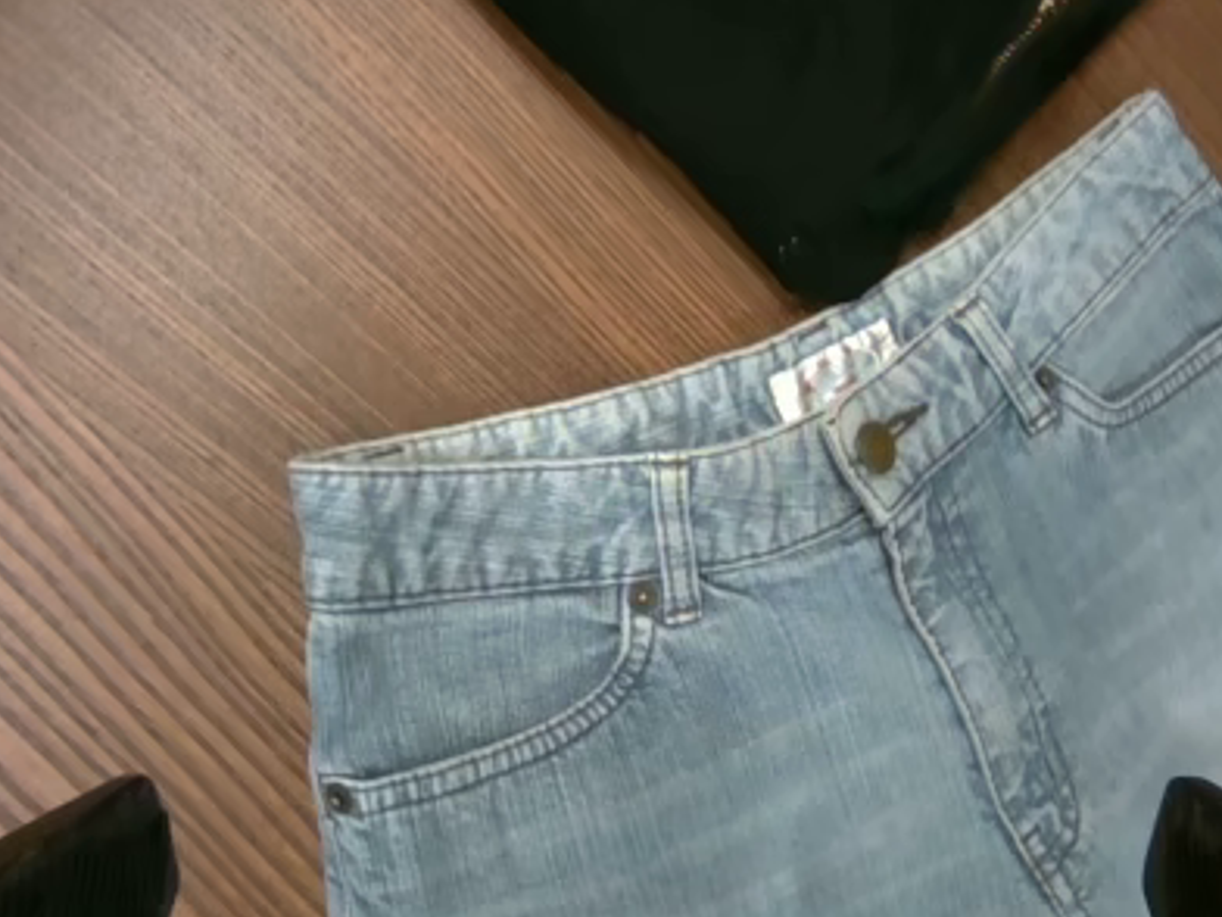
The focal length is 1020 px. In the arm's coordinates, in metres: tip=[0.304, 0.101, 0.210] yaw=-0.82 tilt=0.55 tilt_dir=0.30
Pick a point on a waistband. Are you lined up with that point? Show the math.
Waistband: at (649, 481)
Going straight down, the gripper lands at: (474, 604)
Offset right in the image ≈ 0.053 m
Offset up in the image ≈ 0.038 m
Image right, in the arm's axes = (cos(yaw), sin(yaw)) = (cos(-0.82), sin(-0.82)) = (0.682, -0.731)
Image up, in the arm's axes = (-sin(yaw), cos(yaw)) = (0.731, 0.682)
Move = offset right × image right + offset up × image up = 0.053 × (0.682, -0.731) + 0.038 × (0.731, 0.682) = (0.064, -0.013) m
Goal = tip + move = (0.304, 0.101) + (0.064, -0.013) = (0.368, 0.088) m
Distance to move = √(0.064² + (-0.013)²) = 0.065 m
Lined up (within 0.02 m)? 0.065 ≥ 0.02, so no
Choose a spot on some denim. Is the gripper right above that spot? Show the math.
Denim: at (774, 697)
Going straight down, the gripper lands at: (474, 604)
Offset right in the image ≈ 0.099 m
Offset up in the image ≈ -0.032 m
Image right, in the arm's axes = (cos(yaw), sin(yaw)) = (cos(-0.82), sin(-0.82)) = (0.682, -0.731)
Image up, in the arm's axes = (-sin(yaw), cos(yaw)) = (0.731, 0.682)
Move = offset right × image right + offset up × image up = 0.099 × (0.682, -0.731) + (-0.032) × (0.731, 0.682) = (0.044, -0.094) m
Goal = tip + move = (0.304, 0.101) + (0.044, -0.094) = (0.348, 0.007) m
Distance to move = √(0.044² + (-0.094)²) = 0.104 m
Lined up (within 0.02 m)? 0.104 ≥ 0.02, so no
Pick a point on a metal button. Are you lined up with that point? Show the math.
Metal button: at (871, 438)
Going straight down, the gripper lands at: (474, 604)
Offset right in the image ≈ 0.131 m
Offset up in the image ≈ 0.054 m
Image right, in the arm's axes = (cos(yaw), sin(yaw)) = (cos(-0.82), sin(-0.82)) = (0.682, -0.731)
Image up, in the arm's axes = (-sin(yaw), cos(yaw)) = (0.731, 0.682)
Move = offset right × image right + offset up × image up = 0.131 × (0.682, -0.731) + 0.054 × (0.731, 0.682) = (0.129, -0.059) m
Goal = tip + move = (0.304, 0.101) + (0.129, -0.059) = (0.433, 0.042) m
Distance to move = √(0.129² + (-0.059)²) = 0.142 m
Lined up (within 0.02 m)? 0.142 ≥ 0.02, so no
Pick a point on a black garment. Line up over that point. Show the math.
Black garment: at (830, 45)
Going straight down, the gripper lands at: (474, 604)
Offset right in the image ≈ 0.100 m
Offset up in the image ≈ 0.170 m
Image right, in the arm's axes = (cos(yaw), sin(yaw)) = (cos(-0.82), sin(-0.82)) = (0.682, -0.731)
Image up, in the arm's axes = (-sin(yaw), cos(yaw)) = (0.731, 0.682)
Move = offset right × image right + offset up × image up = 0.100 × (0.682, -0.731) + 0.170 × (0.731, 0.682) = (0.192, 0.043) m
Goal = tip + move = (0.304, 0.101) + (0.192, 0.043) = (0.496, 0.144) m
Distance to move = √(0.192² + 0.043²) = 0.197 m
Lined up before moving (within 0.02 m)? 0.197 ≥ 0.02, so no
